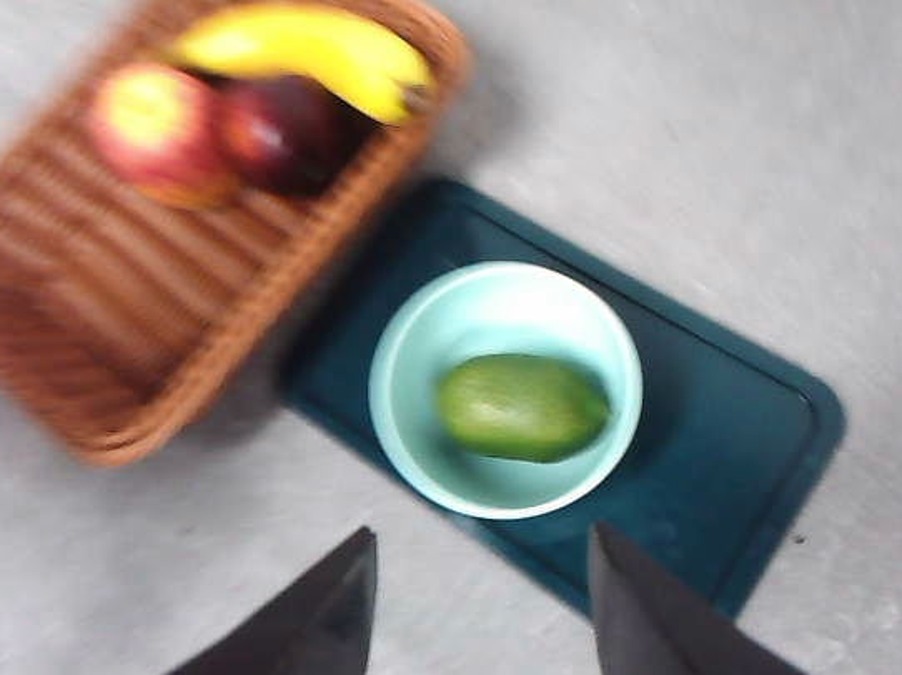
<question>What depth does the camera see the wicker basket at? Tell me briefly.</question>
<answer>About 43.9 centimetres from the camera.</answer>
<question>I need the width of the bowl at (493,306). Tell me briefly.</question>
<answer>Something like 12.3 centimetres.</answer>
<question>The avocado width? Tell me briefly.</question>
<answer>Something like 4.9 centimetres.</answer>
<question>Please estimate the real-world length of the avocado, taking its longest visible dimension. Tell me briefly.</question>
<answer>Around 8.0 centimetres, longest side.</answer>
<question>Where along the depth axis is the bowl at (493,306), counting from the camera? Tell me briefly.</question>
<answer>Roughly 37.1 centimetres from the viewpoint.</answer>
